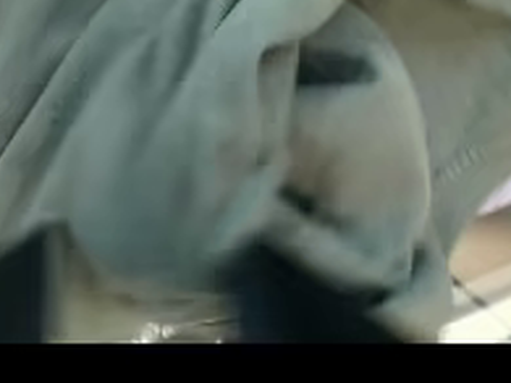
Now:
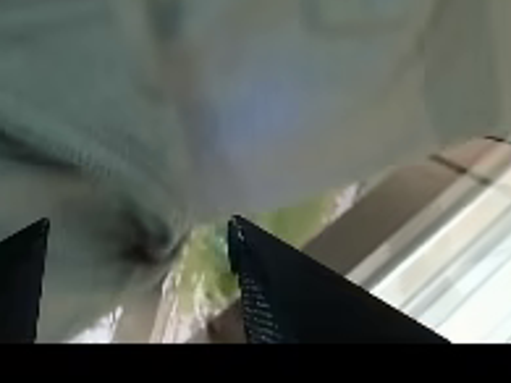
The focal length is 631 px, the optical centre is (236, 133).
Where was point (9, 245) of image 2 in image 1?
on the gripper
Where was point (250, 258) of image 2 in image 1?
on the gripper
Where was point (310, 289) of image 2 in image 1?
on the gripper
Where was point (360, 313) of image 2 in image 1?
on the gripper
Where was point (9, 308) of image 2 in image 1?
on the gripper
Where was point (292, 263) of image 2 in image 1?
on the gripper
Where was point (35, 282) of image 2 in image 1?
on the gripper
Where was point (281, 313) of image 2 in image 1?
on the gripper
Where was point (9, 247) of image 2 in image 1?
on the gripper
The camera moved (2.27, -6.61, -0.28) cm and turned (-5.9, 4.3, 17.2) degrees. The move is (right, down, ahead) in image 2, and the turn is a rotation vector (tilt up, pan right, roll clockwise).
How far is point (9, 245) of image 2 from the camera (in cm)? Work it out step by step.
In image 1: it moves with the camera, so can't triangulate
Depth by eye ≈ 13.9 cm
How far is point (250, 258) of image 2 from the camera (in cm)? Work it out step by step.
In image 1: it moves with the camera, so can't triangulate
Depth by eye ≈ 14.2 cm
